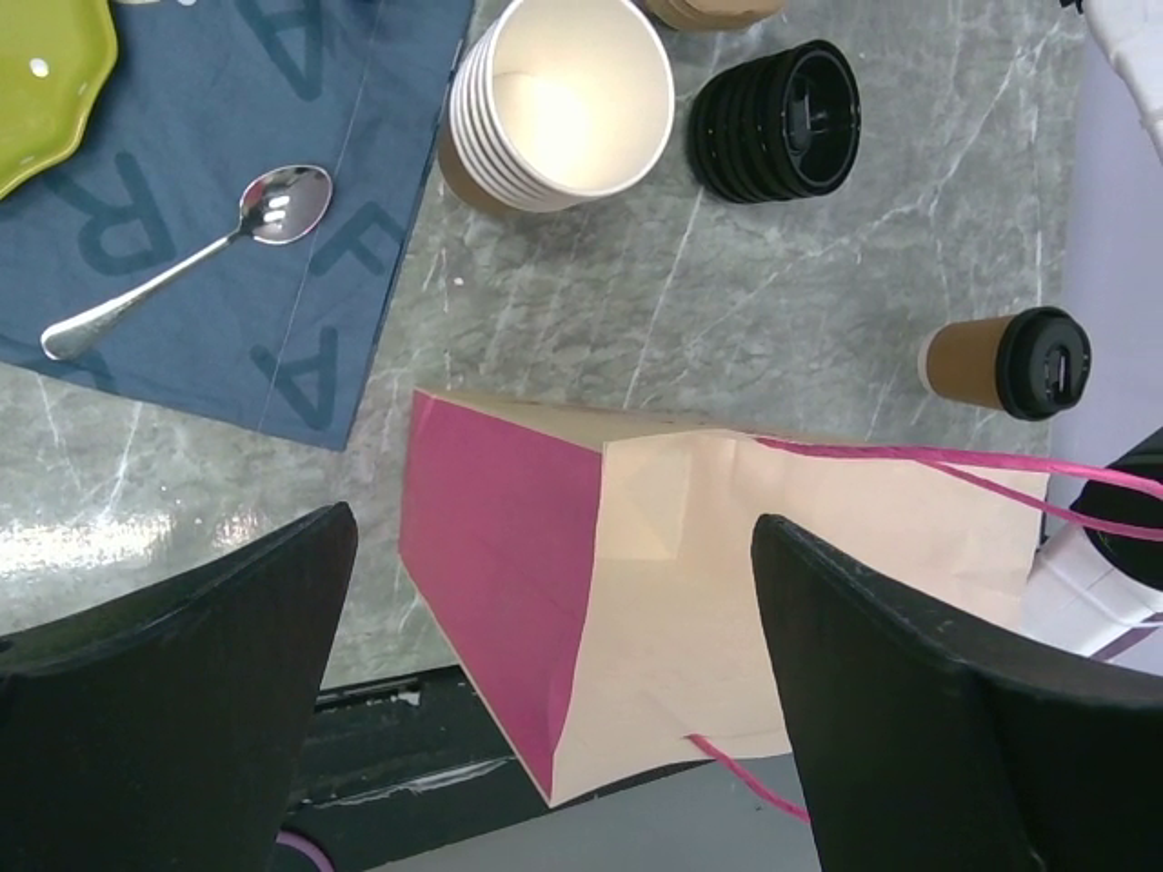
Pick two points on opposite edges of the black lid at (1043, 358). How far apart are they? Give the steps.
True span ≈ 8.3 cm
Opposite edges: (1043, 307), (1043, 418)
Span in pixels = 418 - 307 = 111 px
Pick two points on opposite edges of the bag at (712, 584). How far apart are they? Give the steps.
True span ≈ 10.8 cm
Opposite edges: (691, 760), (731, 430)
Span in pixels = √((731 - 691)² + (760 - 430)²) = 332 px
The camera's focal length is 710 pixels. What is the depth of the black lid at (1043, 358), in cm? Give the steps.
Depth = focal length · true span / span in pixels = 710 · 8.3 / 111 = 53.1 cm
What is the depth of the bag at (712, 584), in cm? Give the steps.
Depth = focal length · true span / span in pixels = 710 · 10.8 / 332 = 23.1 cm
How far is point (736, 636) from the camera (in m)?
0.229
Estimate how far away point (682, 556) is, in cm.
21.6
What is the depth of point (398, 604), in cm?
46.2
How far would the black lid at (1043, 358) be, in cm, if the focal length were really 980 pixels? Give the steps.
Depth = focal length · true span / span in pixels = 980 · 8.3 / 111 = 73.3 cm
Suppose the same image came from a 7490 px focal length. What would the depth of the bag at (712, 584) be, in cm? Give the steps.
Depth = focal length · true span / span in pixels = 7490 · 10.8 / 332 = 243.7 cm
